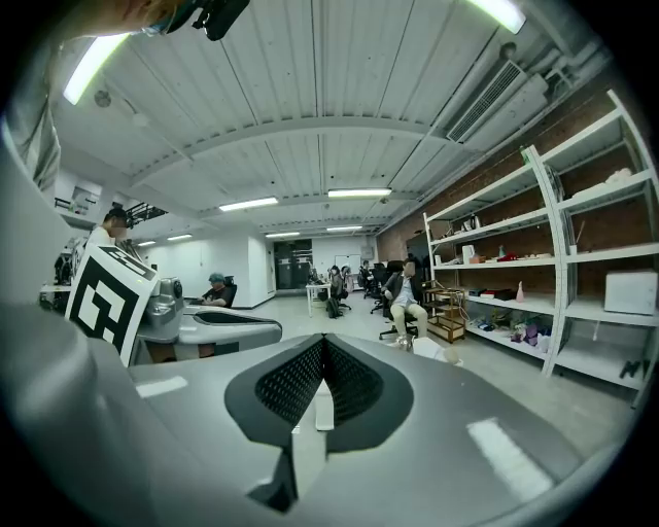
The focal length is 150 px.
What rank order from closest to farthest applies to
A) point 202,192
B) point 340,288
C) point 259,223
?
1. point 202,192
2. point 340,288
3. point 259,223

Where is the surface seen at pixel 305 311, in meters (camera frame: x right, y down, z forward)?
(-0.561, 1.425, 4.074)

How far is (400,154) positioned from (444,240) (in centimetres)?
152.0

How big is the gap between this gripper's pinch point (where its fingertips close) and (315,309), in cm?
438.1

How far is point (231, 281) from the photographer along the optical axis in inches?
85.40

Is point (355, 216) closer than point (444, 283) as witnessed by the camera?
No

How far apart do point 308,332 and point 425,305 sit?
200.9cm

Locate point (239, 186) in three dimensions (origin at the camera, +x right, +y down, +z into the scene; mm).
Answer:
(-1719, -1428, 2716)

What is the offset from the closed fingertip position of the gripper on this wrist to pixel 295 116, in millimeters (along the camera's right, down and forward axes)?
(-346, -1670, 1293)

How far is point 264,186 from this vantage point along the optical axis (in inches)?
113.01

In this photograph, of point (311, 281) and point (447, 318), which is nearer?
point (447, 318)

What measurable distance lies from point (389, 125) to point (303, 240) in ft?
14.034

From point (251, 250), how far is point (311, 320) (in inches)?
118.50

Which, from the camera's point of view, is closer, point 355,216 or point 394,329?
point 394,329

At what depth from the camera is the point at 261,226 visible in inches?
203.65

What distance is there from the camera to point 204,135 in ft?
4.395

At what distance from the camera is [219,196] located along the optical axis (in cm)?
291.2

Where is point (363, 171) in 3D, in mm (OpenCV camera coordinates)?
(695, -1603, 2608)

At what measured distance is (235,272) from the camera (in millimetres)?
4464

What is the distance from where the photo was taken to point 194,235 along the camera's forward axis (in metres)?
4.375

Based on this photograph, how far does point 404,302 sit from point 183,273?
6.385 m

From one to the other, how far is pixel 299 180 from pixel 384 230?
3475 mm

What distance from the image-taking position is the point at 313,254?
512.2cm

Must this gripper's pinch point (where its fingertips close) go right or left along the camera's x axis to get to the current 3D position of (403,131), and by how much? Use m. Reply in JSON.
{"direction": "right", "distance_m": 0.914}

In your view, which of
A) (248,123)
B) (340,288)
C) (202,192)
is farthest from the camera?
(340,288)

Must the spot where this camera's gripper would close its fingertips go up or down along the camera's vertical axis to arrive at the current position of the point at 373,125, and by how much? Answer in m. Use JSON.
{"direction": "up", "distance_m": 1.581}

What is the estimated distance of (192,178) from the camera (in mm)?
2093
